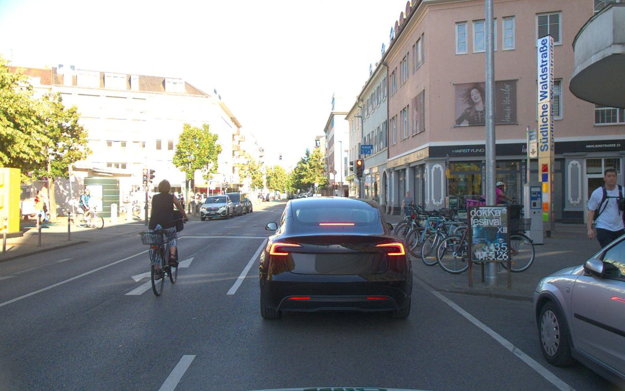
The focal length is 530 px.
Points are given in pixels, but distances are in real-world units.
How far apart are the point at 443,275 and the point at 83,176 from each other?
3884 cm

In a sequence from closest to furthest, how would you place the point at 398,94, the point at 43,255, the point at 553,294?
the point at 553,294
the point at 43,255
the point at 398,94

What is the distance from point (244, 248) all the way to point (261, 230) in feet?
23.1

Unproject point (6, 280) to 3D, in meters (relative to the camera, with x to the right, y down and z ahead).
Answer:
(-6.13, 1.64, 10.34)

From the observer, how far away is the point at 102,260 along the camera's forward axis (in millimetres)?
13004

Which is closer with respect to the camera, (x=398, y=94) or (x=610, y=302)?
(x=610, y=302)

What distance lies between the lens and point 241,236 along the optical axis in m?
18.6

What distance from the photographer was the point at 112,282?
932 centimetres

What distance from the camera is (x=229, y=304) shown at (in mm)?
7400

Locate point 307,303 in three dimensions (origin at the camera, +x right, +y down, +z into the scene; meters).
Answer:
(-0.11, 1.15, 5.70)

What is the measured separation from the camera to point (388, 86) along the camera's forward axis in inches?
1554

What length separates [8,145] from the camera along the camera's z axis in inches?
798

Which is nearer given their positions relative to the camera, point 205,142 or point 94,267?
point 94,267

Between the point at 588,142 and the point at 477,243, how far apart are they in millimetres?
19616

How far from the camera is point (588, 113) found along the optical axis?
25075 mm

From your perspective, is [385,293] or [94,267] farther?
[94,267]

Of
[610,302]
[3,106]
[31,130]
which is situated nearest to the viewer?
[610,302]

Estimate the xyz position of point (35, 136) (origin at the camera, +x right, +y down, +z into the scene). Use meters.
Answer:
(-11.36, -2.14, 21.17)

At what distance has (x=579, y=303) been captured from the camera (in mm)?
4426

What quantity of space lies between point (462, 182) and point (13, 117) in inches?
958

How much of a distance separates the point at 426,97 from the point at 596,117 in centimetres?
825

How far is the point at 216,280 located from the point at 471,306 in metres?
4.53

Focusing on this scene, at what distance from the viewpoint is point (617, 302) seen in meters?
3.89
